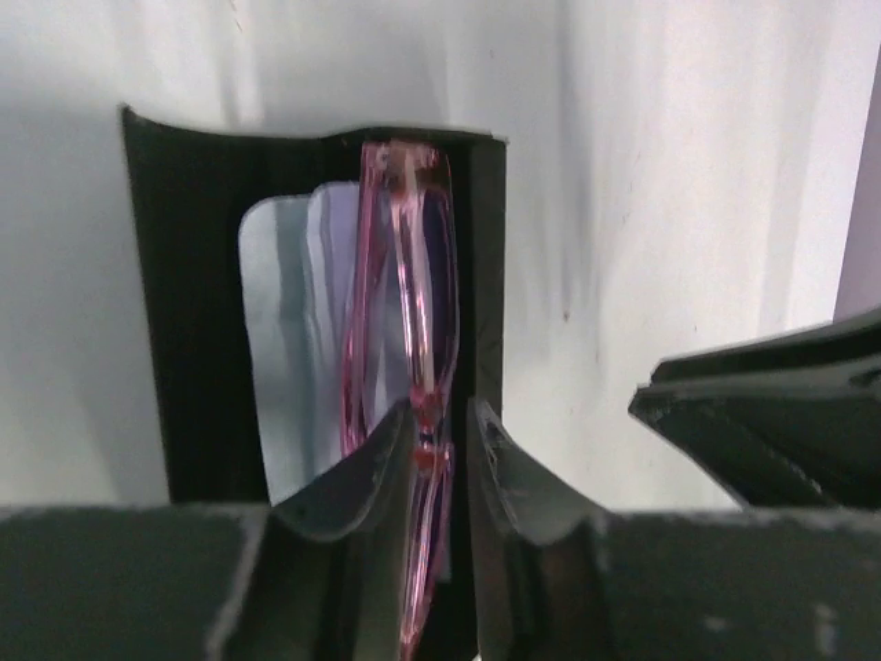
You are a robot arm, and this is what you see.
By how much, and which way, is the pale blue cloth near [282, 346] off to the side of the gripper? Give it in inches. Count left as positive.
1.5

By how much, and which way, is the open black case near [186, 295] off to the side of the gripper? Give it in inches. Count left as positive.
2.2

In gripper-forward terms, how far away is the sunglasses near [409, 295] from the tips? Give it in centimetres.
1.1

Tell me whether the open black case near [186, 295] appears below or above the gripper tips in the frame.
above

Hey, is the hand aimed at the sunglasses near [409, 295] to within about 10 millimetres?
no

